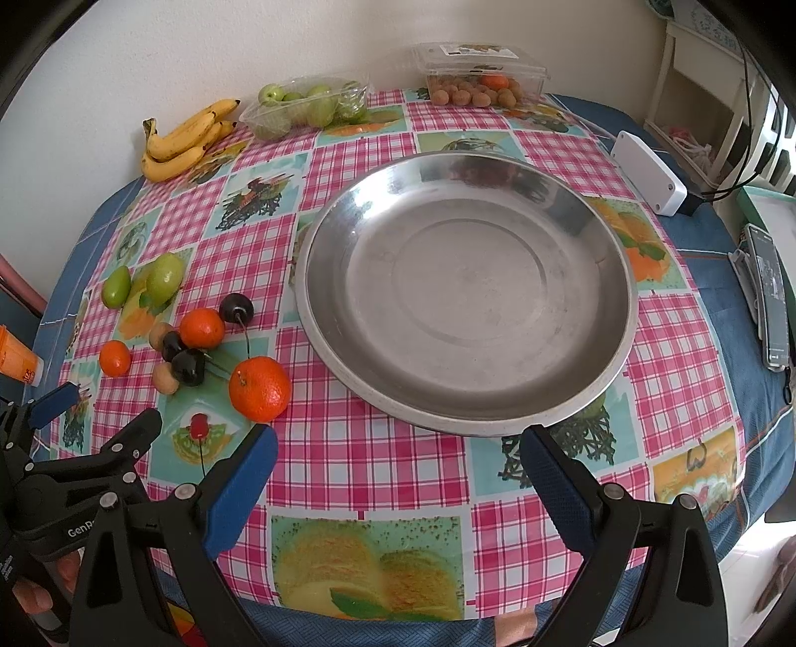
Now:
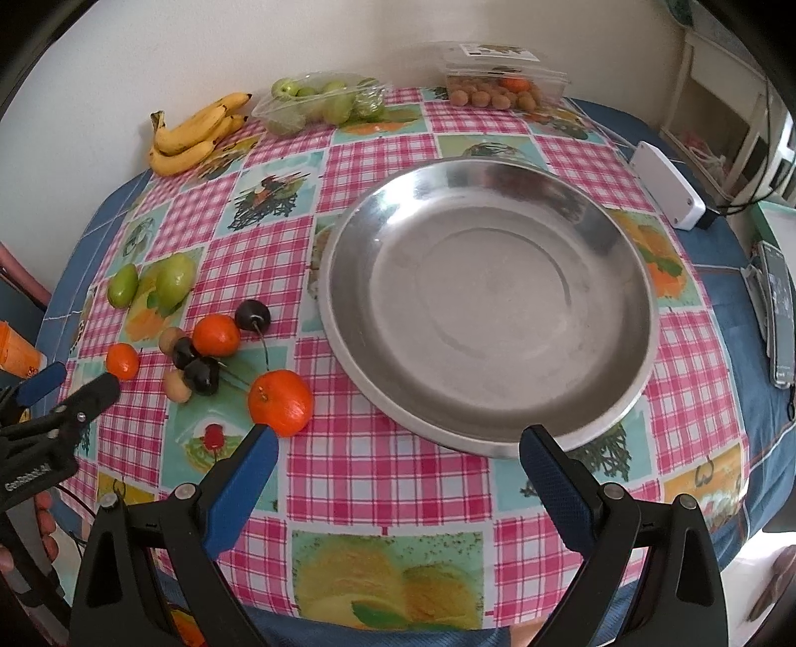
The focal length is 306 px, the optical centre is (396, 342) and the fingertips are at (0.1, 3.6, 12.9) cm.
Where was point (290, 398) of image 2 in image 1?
[268, 383]
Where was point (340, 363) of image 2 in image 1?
[317, 351]
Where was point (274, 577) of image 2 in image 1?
[254, 564]
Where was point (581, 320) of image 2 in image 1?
[557, 305]
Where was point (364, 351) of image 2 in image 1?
[341, 339]
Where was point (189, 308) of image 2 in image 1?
[178, 305]
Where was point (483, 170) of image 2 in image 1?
[456, 163]
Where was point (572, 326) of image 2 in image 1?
[548, 311]
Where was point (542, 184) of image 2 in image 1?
[515, 174]
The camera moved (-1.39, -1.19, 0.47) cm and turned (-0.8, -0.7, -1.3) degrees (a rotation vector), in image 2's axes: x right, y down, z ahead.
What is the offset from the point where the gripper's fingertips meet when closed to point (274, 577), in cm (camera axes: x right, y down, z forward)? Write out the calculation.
In image 1: (254, 564)
Lens distortion: too large to triangulate
Depth ≈ 14.1 cm
Right of the camera ≈ -7.8 cm
Down from the camera ≈ 15.1 cm
Offset = (right, down, depth) − fingertips = (-7.8, 15.1, 14.1) − (0.1, 3.6, 12.9) = (-7.9, 11.5, 1.2) cm
Between the fingers? no
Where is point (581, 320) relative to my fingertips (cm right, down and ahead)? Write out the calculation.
In image 1: (557, 305)
Lens distortion: too large to triangulate
Depth ≈ 19.1 cm
Right of the camera ≈ 13.3 cm
Down from the camera ≈ -1.6 cm
Offset = (right, down, depth) − fingertips = (13.3, -1.6, 19.1) − (0.1, 3.6, 12.9) = (13.2, -5.2, 6.2) cm
Between the fingers? no
